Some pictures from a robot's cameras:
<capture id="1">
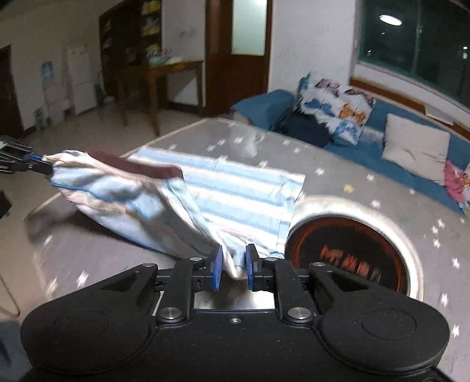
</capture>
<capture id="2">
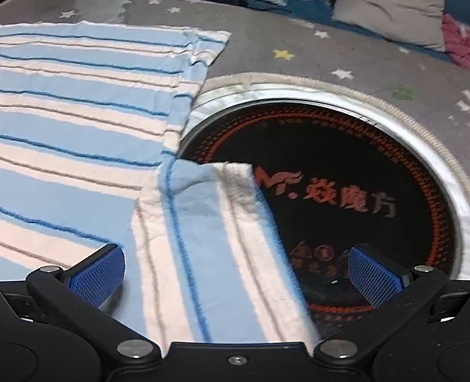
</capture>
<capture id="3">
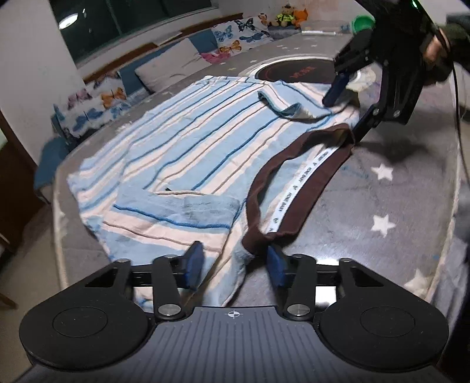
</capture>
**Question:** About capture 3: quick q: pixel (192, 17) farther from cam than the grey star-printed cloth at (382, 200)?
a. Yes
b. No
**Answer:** a

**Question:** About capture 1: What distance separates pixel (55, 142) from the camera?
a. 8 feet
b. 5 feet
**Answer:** a

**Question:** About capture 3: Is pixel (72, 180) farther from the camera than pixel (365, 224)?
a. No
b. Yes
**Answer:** b

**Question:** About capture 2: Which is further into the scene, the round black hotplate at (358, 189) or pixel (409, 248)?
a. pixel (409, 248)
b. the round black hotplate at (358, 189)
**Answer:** b

